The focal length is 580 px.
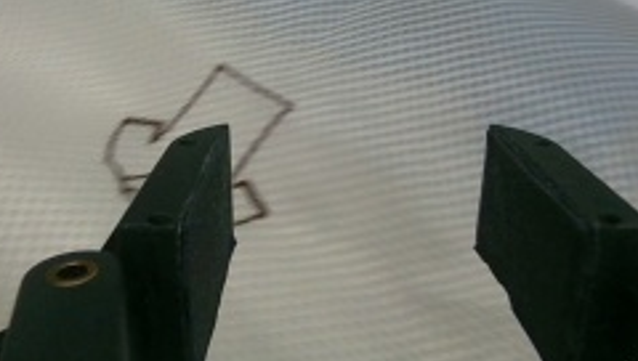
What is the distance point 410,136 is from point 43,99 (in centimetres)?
13.0

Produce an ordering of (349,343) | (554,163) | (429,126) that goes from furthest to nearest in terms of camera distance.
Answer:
(429,126), (349,343), (554,163)

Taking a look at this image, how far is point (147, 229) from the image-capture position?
0.072m

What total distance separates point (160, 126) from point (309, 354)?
9.3 cm

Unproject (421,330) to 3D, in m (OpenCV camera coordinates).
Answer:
(0.030, 0.043, 0.171)

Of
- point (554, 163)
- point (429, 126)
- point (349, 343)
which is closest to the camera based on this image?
point (554, 163)

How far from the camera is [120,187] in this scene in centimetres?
18.4

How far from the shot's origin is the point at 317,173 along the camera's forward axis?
194 mm

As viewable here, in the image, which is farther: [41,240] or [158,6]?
[158,6]

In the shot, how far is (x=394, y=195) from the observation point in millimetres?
190

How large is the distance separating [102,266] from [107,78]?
157mm

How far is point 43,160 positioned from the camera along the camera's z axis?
0.185 meters

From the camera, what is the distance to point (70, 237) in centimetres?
17.1

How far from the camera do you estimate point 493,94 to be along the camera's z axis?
0.202 metres

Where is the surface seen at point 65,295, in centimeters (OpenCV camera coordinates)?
(-2.8, 1.3, 6.5)

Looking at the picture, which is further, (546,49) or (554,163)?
(546,49)

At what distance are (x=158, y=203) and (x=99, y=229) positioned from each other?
0.106m

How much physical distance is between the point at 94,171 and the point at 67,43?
62 mm

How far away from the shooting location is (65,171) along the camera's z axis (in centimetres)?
18.4

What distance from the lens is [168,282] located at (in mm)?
74

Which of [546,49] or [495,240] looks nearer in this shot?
[495,240]

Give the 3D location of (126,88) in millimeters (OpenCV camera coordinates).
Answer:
(-71, -34, 208)
